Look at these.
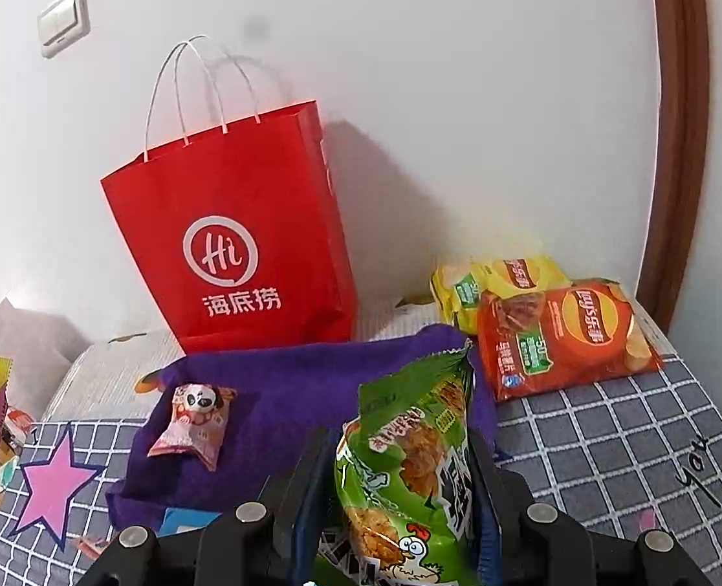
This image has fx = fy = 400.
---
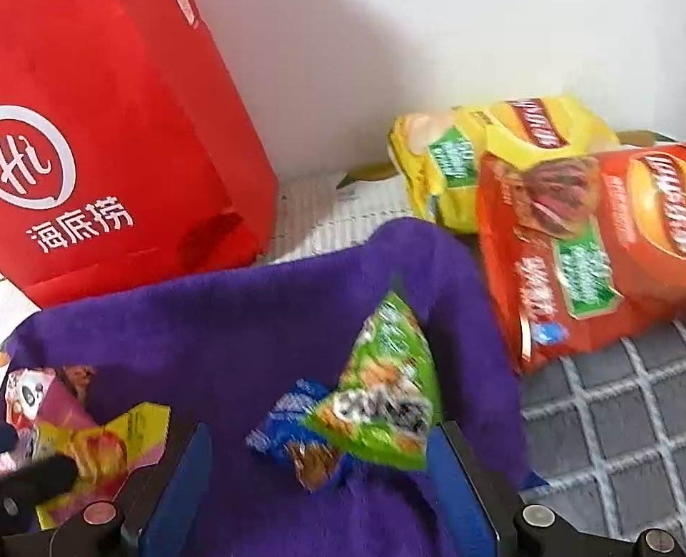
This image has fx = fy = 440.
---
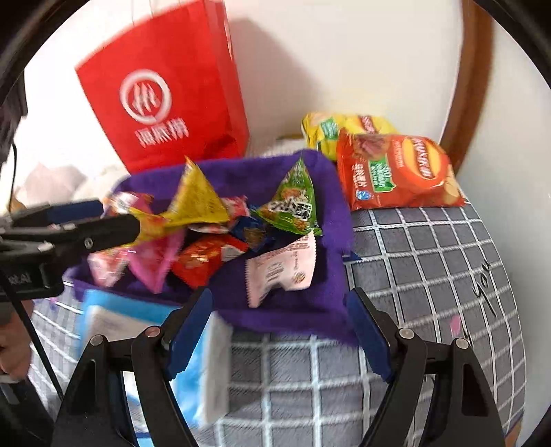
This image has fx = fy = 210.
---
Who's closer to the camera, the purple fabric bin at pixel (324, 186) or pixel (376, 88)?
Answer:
It's the purple fabric bin at pixel (324, 186).
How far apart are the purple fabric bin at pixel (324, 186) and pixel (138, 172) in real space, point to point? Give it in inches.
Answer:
Approximately 12.8 in.
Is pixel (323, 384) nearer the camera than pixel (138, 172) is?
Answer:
yes
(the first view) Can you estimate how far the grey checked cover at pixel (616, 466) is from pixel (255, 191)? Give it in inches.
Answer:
Estimated: 16.2 in.
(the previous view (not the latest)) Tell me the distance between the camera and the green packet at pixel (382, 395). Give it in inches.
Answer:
I'd estimate 6.9 in.
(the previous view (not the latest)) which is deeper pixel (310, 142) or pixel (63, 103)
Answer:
Probably pixel (310, 142).
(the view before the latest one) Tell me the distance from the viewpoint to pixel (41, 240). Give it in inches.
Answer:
10.5 in from the camera.
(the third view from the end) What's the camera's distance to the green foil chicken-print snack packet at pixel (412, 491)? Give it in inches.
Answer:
I'd say 3.1 in.
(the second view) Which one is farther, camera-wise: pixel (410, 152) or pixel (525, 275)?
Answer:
That would be pixel (410, 152).
